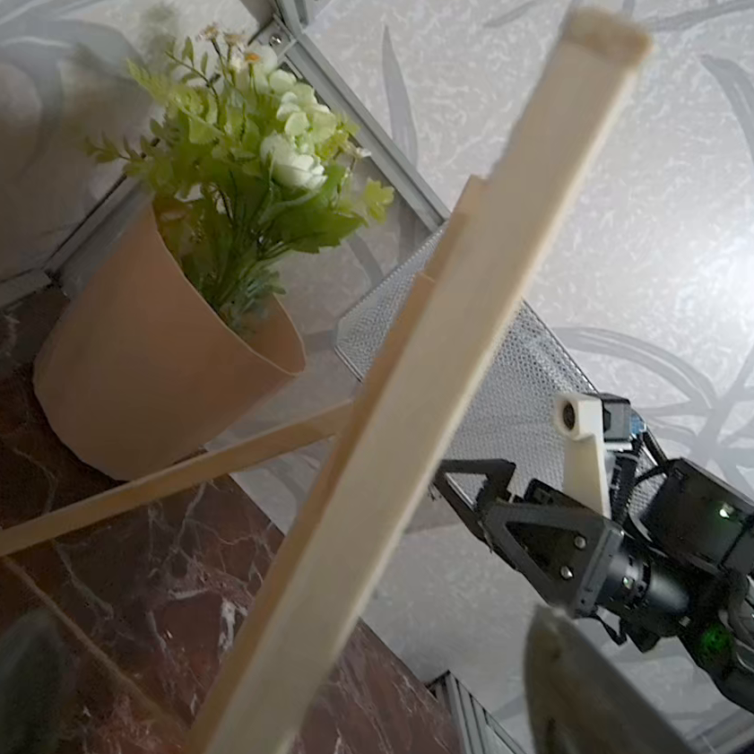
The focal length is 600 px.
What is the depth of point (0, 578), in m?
0.39
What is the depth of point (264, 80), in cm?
45.6
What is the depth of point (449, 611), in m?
0.82
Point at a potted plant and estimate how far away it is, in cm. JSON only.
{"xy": [175, 342], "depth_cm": 46.0}
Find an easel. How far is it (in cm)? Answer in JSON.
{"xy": [377, 489], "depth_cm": 6.4}
